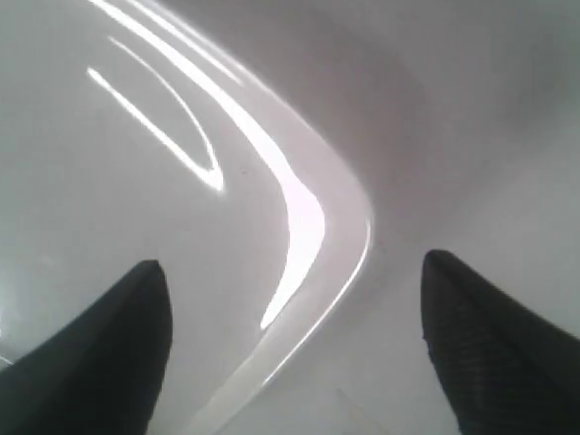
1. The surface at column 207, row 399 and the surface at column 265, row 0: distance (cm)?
18.5
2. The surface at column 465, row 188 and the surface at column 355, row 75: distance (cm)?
5.6
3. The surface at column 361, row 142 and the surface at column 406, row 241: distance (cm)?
4.2
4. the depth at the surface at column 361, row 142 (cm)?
17.4
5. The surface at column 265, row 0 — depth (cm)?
16.0
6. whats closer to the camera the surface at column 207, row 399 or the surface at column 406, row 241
surface at column 406, row 241
